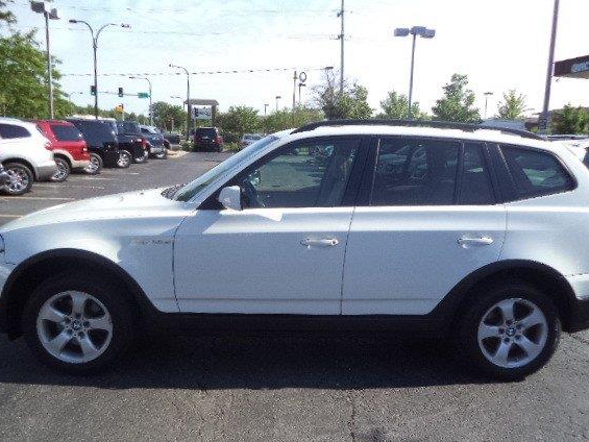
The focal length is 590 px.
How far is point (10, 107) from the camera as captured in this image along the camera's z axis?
32743mm

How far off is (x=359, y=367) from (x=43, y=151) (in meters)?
12.9

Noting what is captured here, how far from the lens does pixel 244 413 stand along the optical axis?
3.55 m

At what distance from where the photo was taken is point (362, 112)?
38646mm

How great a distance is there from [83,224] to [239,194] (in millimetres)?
1059

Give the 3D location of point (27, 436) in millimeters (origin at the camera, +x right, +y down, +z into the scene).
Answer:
(-1469, 1185, 3234)

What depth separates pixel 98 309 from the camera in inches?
156

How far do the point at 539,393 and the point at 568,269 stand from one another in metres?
0.86

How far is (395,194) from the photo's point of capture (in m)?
3.98

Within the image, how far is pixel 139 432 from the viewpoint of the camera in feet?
10.8

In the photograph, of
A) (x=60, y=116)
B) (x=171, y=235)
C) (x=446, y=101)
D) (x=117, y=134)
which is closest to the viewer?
(x=171, y=235)

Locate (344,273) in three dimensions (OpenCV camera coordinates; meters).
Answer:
(0.33, 0.34, 3.83)

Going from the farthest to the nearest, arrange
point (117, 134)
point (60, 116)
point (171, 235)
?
1. point (60, 116)
2. point (117, 134)
3. point (171, 235)

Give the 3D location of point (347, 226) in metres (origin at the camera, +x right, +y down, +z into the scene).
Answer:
(0.35, 0.04, 3.83)

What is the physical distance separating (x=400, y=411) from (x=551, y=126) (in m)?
40.6

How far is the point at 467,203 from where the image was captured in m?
3.96

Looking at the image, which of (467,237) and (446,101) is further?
(446,101)

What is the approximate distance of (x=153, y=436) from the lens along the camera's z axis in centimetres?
327

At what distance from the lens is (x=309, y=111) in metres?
60.4

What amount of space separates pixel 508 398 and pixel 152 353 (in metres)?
2.56

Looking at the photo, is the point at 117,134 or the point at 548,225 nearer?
the point at 548,225

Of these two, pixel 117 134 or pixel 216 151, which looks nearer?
pixel 117 134

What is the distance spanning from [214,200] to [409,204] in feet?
4.27
